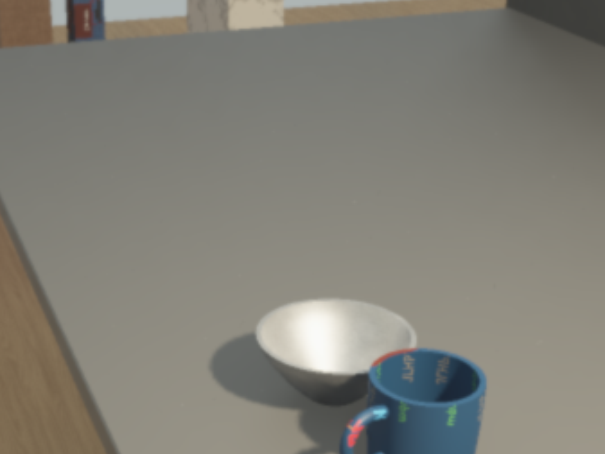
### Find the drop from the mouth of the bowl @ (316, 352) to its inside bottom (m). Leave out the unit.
0.054

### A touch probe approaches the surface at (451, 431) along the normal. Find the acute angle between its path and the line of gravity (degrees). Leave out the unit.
89

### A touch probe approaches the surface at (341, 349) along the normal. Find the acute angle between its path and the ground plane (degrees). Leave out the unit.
42

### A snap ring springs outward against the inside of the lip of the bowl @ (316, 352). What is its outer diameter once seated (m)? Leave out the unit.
0.125

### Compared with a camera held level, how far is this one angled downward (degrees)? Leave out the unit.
23

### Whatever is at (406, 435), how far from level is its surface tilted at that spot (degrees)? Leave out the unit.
88

